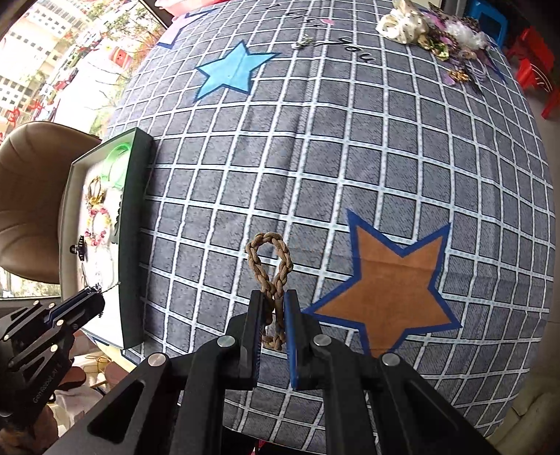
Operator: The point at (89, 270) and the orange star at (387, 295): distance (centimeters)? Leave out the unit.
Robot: 42.4
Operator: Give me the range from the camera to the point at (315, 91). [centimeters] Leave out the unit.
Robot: 22.3
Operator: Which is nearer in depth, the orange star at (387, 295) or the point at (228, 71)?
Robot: orange star at (387, 295)
